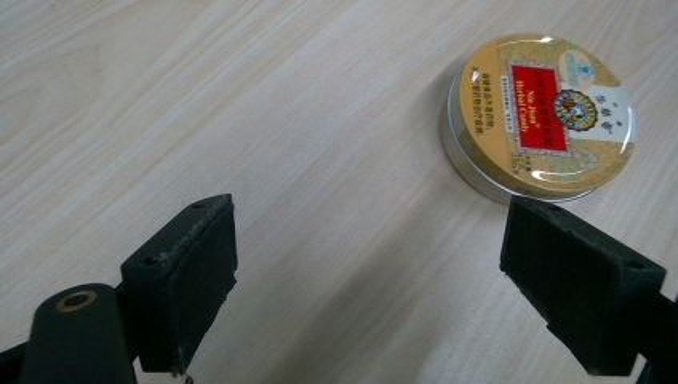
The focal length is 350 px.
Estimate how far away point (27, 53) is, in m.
0.150
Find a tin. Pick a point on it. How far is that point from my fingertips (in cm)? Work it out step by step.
Where the fingertips would meet: pixel (368, 215), depth ≈ 11.4 cm
Tin: pixel (539, 116), depth ≈ 13.2 cm
Ahead = object depth − fingertip depth = 13.2 − 11.4 = 1.8 cm
Right of the fingertips ≈ 6.7 cm
Down from the fingertips ≈ -3.7 cm
Distance = √(ahead² + right² + down²) = √(1.8² + 6.7² + (-3.7)²) = 7.9 cm
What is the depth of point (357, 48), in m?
0.164
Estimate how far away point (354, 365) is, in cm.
12.3
